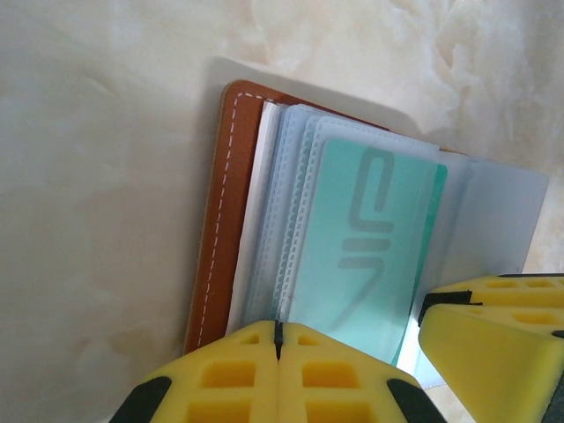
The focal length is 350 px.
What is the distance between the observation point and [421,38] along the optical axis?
12.1 centimetres

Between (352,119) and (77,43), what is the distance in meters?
0.075

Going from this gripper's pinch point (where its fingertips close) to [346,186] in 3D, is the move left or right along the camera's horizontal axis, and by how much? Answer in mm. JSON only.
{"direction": "right", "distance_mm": 19}

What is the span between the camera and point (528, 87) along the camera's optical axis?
0.175 meters

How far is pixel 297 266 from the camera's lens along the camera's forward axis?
0.093m

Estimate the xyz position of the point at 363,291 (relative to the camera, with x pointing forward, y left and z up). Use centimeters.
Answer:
(10.8, -2.7, -2.4)

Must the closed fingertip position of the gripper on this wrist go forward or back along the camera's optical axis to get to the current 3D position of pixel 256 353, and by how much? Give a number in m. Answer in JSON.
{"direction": "back", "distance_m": 0.021}

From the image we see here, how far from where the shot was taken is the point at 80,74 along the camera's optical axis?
6.6 centimetres

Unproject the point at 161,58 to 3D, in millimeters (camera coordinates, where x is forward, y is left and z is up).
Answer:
(74, 25, 34)

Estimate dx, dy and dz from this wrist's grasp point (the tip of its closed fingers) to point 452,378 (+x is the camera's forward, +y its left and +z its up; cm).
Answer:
(0.7, -5.1, -1.4)

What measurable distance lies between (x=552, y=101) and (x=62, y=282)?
0.251 m

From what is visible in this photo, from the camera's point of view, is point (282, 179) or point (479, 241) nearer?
point (282, 179)

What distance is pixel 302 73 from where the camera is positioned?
0.095m

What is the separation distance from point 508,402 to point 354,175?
6.9 centimetres

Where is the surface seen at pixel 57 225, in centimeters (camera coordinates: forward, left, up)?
(6.9, 4.4, -0.2)

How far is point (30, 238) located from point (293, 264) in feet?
0.193

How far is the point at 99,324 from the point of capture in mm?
77

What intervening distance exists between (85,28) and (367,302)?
10.2cm

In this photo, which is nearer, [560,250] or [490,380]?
[490,380]

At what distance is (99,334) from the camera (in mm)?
78

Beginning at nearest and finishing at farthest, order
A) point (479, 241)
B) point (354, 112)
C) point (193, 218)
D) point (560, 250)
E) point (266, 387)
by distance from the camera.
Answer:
point (266, 387)
point (193, 218)
point (354, 112)
point (479, 241)
point (560, 250)

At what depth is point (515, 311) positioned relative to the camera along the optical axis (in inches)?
3.94

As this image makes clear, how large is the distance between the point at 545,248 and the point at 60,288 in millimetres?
283

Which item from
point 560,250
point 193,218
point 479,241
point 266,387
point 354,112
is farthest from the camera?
point 560,250

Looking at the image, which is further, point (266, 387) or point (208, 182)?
point (208, 182)

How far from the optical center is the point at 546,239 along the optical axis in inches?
9.19

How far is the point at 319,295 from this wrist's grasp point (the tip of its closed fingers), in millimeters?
17
